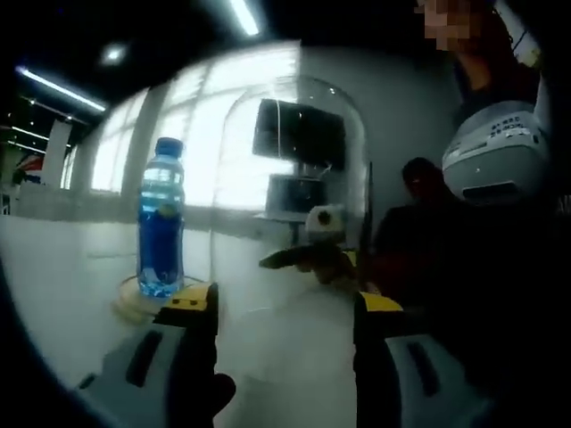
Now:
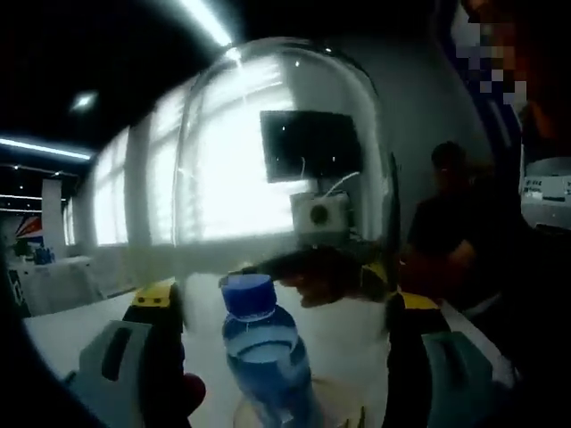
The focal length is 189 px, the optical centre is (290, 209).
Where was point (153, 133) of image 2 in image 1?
[168, 99]
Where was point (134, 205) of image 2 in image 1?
[135, 161]
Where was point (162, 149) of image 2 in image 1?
[173, 115]
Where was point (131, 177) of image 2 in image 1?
[139, 136]
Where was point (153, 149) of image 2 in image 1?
[165, 114]
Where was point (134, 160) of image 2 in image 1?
[145, 120]
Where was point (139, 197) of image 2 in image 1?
[142, 155]
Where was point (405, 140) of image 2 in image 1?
[391, 149]
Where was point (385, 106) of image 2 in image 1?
[380, 115]
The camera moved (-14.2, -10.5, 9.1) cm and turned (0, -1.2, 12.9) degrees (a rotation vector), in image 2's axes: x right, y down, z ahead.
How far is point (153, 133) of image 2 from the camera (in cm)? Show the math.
In image 1: (168, 99)
Lens distortion: too large to triangulate
Depth ~ 155.7 cm
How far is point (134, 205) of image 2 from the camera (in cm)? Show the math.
In image 1: (135, 161)
Lens distortion: too large to triangulate
Depth ~ 161.0 cm
